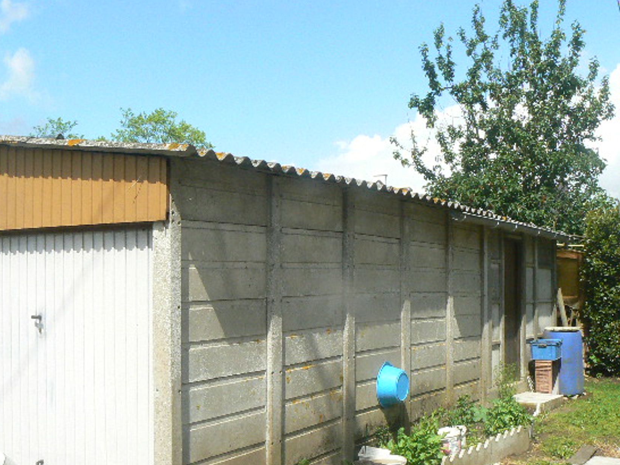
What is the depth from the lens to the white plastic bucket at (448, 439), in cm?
808.6
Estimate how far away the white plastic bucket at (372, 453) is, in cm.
744.5
